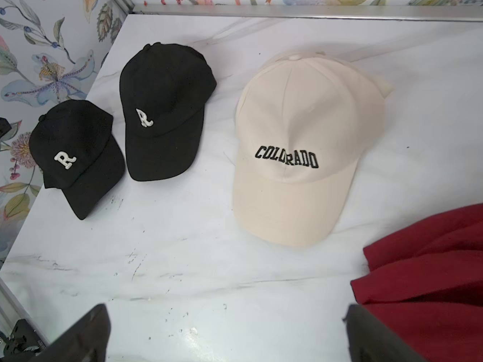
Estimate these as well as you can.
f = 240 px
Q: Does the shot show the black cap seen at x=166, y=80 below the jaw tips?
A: no
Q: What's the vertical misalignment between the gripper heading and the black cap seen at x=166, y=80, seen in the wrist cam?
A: up 0.052 m
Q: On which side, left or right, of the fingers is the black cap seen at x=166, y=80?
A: left
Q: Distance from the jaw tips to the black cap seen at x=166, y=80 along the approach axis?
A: 0.358 m
